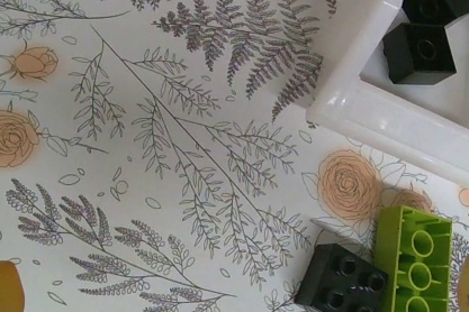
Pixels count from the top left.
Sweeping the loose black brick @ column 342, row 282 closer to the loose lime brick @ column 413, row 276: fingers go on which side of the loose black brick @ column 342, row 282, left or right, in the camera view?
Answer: Left.
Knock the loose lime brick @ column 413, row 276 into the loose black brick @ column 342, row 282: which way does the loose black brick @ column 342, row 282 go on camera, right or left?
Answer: Left.
